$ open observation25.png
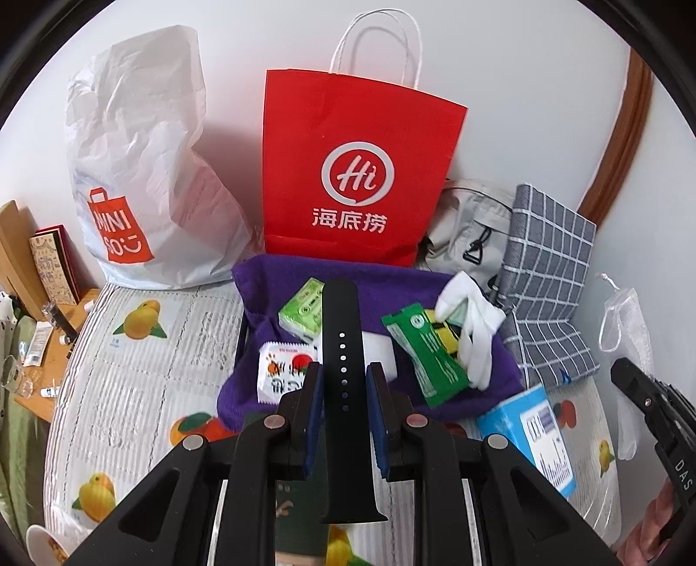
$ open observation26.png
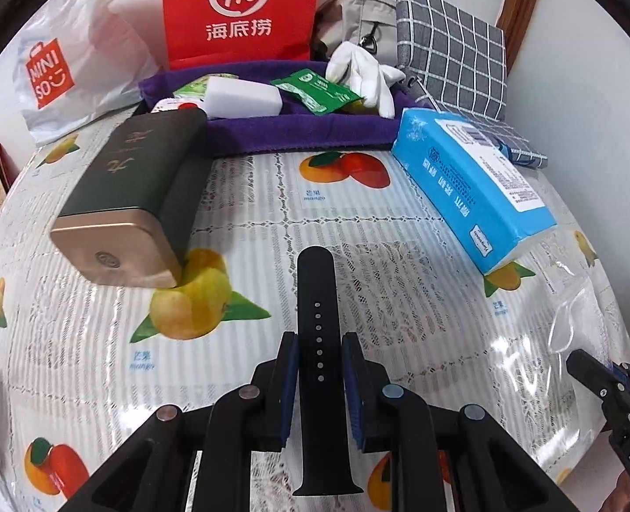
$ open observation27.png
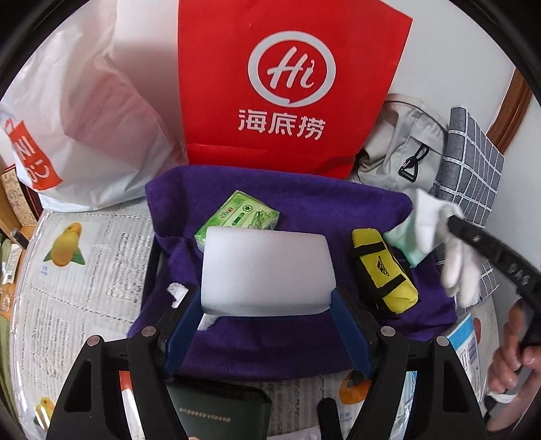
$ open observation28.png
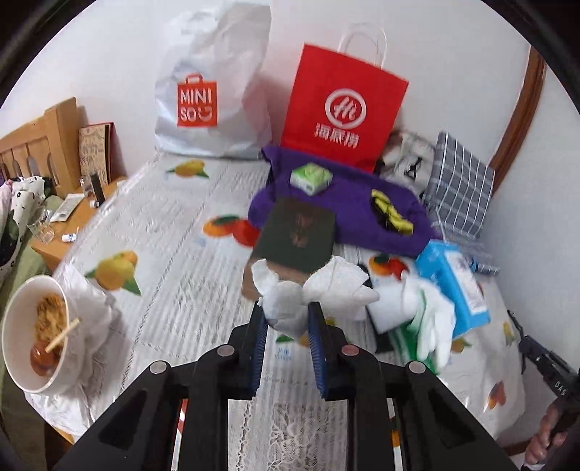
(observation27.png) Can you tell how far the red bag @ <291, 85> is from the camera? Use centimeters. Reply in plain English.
Somewhere near 16.5 centimeters.
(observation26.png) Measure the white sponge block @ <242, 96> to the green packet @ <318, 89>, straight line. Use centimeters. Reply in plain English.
Estimated: 8.6 centimeters.
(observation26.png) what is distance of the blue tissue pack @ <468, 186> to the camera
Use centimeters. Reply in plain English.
About 17.7 centimeters from the camera.
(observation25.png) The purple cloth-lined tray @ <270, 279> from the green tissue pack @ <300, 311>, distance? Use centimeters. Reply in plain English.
Straight line: 7.6 centimeters.
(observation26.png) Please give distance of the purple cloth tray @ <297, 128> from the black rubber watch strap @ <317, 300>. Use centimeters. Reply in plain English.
About 16.1 centimeters.
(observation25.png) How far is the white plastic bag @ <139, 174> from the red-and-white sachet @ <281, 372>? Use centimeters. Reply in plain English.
That's roughly 23.9 centimeters.
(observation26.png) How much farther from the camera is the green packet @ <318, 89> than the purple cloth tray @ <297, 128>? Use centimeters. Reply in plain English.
Around 3.7 centimeters, I think.
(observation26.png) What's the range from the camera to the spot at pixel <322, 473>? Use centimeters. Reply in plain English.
I'd estimate 9.2 centimeters.
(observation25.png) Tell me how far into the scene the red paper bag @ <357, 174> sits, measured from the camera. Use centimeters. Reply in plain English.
The depth is 28.8 centimeters.
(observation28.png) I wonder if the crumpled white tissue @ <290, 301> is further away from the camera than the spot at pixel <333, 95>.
Nope
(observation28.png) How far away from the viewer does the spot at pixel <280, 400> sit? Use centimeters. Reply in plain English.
It's about 17.6 centimeters away.
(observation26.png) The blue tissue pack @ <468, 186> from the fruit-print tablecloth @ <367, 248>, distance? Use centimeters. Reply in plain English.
Best guess: 9.4 centimeters.
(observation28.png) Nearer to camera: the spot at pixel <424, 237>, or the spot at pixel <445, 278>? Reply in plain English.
Looks like the spot at pixel <445, 278>.
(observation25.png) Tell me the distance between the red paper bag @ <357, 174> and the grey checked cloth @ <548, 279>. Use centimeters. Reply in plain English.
Approximately 35.1 centimeters.
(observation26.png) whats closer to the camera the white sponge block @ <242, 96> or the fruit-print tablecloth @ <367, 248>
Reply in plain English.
The fruit-print tablecloth is closer to the camera.
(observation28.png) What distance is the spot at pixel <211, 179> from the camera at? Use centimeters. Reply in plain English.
It's about 36.7 centimeters away.
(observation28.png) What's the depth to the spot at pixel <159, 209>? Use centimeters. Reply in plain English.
Around 29.6 centimeters.
